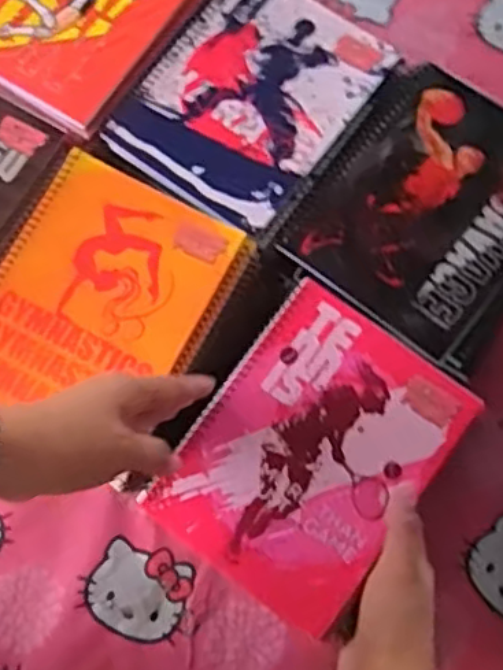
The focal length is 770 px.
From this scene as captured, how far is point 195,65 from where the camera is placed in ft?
2.030

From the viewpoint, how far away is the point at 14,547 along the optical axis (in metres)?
0.603

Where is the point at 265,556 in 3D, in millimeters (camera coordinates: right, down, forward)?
(8, 150, 522)

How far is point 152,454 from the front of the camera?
420mm

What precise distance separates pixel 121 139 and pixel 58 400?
0.864ft

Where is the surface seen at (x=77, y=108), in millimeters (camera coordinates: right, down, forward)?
(-137, -176, 595)

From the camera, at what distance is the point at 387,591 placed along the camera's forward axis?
1.632ft

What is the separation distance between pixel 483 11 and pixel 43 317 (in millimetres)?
533

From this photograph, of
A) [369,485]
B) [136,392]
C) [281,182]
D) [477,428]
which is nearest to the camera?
[136,392]

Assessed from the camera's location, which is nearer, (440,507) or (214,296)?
(214,296)

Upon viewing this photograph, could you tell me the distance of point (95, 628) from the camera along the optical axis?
596mm

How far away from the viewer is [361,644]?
49.2 centimetres

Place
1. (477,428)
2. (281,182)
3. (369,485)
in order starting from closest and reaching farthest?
(369,485) → (281,182) → (477,428)

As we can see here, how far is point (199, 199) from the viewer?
59.0 cm

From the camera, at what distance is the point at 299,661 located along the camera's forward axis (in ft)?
2.025

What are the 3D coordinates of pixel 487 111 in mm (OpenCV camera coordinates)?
(177, -171, 632)

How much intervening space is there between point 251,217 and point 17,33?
24.1 centimetres

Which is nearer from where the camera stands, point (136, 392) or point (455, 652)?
point (136, 392)

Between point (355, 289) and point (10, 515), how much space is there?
0.328 meters

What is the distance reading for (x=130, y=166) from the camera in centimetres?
59.3

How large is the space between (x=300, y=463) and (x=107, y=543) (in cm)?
18.7

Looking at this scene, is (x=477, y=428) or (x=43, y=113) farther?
(x=477, y=428)

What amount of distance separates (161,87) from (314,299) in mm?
214
